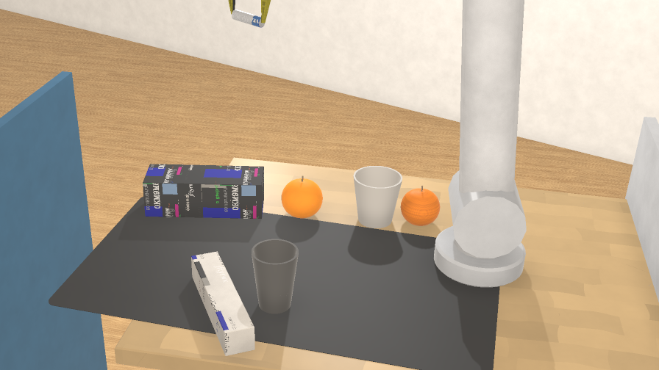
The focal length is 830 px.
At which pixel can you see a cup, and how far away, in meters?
(376,199), 1.361 meters

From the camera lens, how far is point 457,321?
1.18m

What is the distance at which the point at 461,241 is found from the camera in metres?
1.23

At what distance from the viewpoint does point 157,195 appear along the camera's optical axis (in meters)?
1.39

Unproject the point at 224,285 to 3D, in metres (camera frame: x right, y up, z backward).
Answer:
(-0.148, -0.142, -1.168)

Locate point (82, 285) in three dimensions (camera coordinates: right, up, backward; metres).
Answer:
(-0.364, -0.149, -1.221)

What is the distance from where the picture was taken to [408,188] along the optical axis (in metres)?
1.53

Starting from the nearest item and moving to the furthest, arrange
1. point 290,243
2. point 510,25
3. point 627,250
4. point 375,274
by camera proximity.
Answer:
point 510,25 → point 290,243 → point 375,274 → point 627,250

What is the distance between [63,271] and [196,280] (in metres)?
0.56

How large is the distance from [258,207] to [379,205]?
205mm

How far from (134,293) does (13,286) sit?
37.9 cm

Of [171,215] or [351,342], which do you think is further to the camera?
[171,215]

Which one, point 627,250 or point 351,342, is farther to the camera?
point 627,250

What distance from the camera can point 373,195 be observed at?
1.36 meters

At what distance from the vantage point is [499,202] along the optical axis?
46.95 inches

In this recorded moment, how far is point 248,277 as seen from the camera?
125.6cm

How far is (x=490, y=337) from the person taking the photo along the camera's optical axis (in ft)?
3.76

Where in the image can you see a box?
[204, 191]

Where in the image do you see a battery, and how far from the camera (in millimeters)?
(247, 18), 1139 millimeters

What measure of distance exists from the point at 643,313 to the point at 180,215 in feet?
2.46
